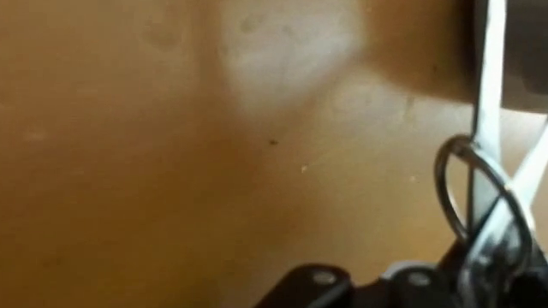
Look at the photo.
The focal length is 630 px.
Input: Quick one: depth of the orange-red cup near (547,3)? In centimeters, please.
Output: 16.5 centimeters
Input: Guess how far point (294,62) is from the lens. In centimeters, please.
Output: 14.1 centimeters
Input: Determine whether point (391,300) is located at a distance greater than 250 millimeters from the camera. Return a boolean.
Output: false
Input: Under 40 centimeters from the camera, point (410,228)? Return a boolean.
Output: true
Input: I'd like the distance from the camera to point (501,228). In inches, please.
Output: 5.7 inches
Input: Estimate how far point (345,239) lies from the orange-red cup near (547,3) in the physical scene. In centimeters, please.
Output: 8.5 centimeters
